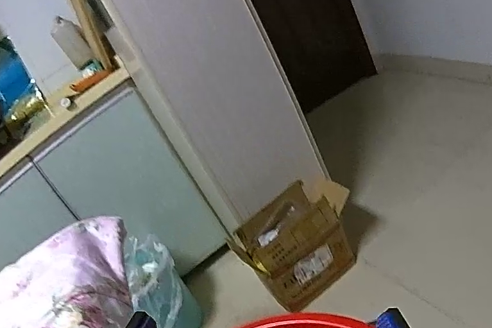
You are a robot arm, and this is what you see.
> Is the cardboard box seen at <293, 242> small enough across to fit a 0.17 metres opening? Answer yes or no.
No.
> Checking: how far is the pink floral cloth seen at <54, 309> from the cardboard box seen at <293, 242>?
0.726 metres.
